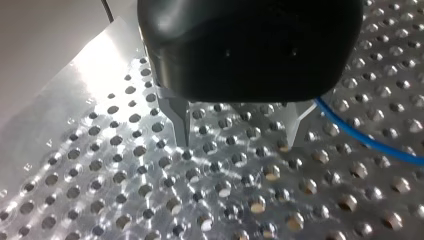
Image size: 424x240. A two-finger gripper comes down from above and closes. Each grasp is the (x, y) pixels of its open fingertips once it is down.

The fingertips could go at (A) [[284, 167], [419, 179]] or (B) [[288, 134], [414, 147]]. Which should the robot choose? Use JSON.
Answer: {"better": "B", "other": "misses"}

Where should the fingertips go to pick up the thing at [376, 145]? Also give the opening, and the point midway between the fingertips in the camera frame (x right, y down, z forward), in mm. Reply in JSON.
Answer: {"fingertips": [[292, 127], [410, 146]], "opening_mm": 60, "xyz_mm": [73, 4, 168]}

